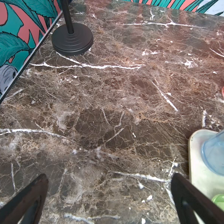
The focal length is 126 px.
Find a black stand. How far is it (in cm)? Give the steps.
Location: (72, 38)
Edge pixels: (52, 43), (77, 22)
Apparent size = √((77 − 52)² + (43 − 22)²) = 33 px
Physical size ≈ 9.5 cm
Distance from the camera = focal length × physical size ÷ apparent size = 126 × 9.5 ÷ 33 = 36.3 cm
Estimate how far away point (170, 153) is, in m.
0.230
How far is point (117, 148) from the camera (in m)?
0.232
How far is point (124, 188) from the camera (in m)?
0.206
